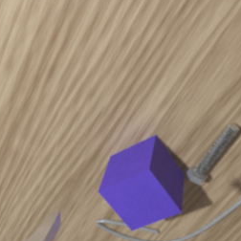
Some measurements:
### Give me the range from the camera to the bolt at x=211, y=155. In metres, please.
About 0.249 metres from the camera.

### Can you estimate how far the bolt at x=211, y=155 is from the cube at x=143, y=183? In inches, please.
The distance is about 2.0 inches.

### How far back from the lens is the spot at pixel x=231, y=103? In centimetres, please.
Looks like 23.8 centimetres.

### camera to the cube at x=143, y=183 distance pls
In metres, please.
0.233 metres, roughly.

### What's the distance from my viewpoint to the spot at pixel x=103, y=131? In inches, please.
10.5 inches, roughly.

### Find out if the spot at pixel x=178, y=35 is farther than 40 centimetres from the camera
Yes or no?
no

